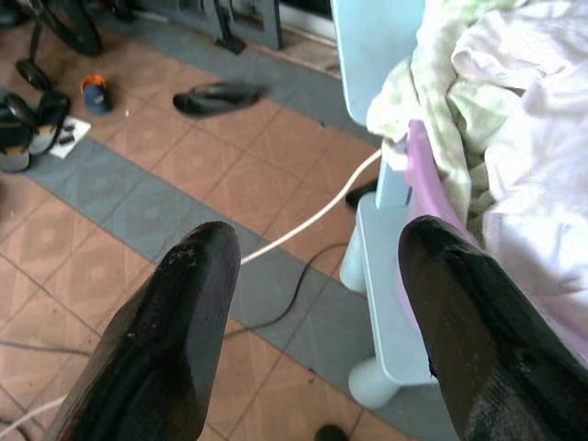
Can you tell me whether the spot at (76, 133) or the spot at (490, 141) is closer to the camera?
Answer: the spot at (490, 141)
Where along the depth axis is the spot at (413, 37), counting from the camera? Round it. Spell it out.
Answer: thirty-two centimetres
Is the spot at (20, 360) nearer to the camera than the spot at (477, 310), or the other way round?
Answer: the spot at (477, 310)
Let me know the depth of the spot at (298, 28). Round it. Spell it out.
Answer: one hundred twenty centimetres
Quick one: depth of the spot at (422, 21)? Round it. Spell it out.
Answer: thirty-one centimetres
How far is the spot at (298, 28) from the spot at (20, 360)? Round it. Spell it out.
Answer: one hundred eighteen centimetres
